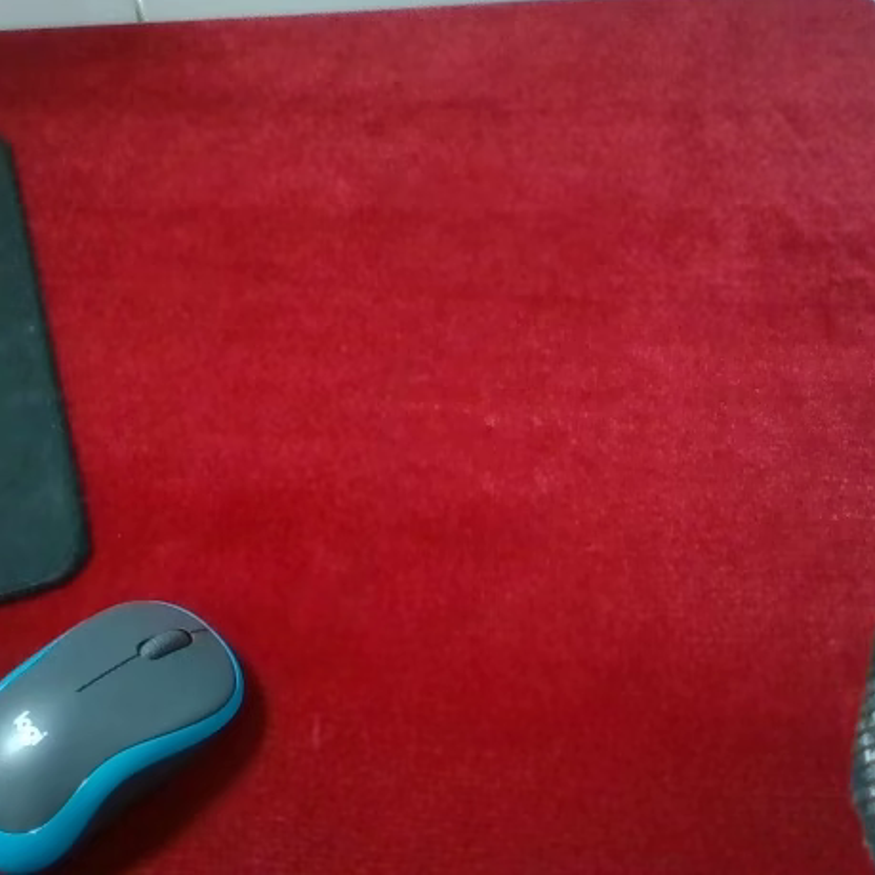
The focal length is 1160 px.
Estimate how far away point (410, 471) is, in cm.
44.5
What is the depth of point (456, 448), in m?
0.451
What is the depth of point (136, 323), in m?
0.499
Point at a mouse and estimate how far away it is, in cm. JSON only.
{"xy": [101, 725], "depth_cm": 34.6}
